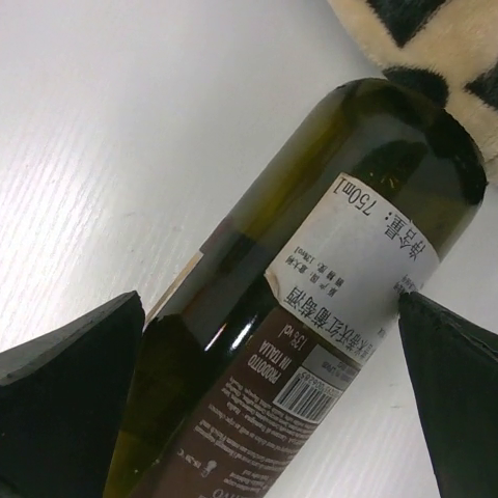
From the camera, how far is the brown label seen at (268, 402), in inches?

5.5 inches

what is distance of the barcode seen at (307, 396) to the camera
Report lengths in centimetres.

14.4 centimetres

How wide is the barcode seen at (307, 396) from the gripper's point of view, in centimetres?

1.4 centimetres

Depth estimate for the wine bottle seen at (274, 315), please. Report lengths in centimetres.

13.6 centimetres

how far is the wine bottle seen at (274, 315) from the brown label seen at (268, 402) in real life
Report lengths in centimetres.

2.7 centimetres

